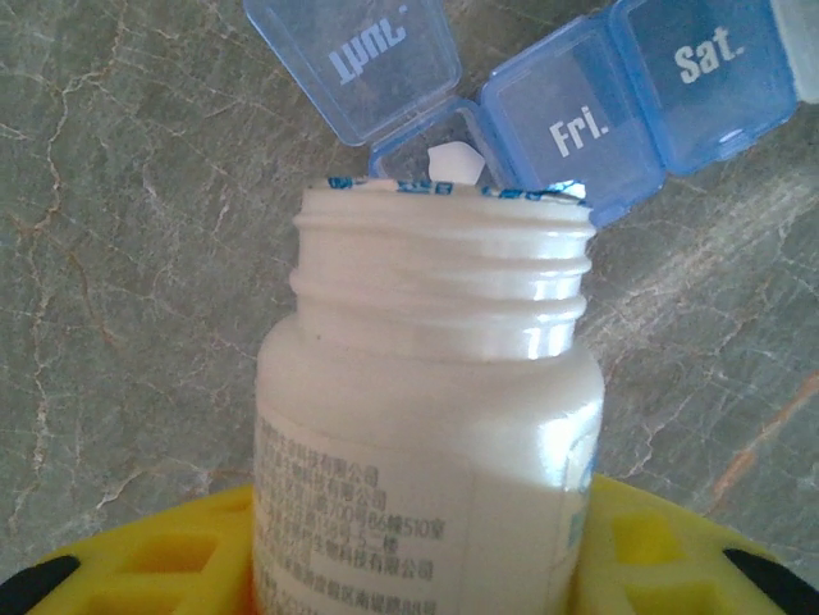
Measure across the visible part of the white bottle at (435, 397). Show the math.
Real span ≈ 4.0 cm
Edge pixels: (257, 397), (602, 397)
Apparent span = 602 - 257 = 345 px
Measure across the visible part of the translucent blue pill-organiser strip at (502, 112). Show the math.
Real span ≈ 10.4 cm
Edge pixels: (321, 112), (791, 112)
Apparent span = 791 - 321 = 470 px
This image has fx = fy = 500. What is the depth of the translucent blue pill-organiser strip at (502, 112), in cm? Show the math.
Distance from the camera = focal length × real span / apparent span = 500 × 10.4 / 470 = 11.1 cm
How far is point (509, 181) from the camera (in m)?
0.11
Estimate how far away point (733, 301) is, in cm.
14.1
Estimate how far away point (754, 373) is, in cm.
14.9
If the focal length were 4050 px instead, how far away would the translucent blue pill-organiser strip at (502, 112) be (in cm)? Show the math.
Distance from the camera = focal length × real span / apparent span = 4050 × 10.4 / 470 = 89.6 cm
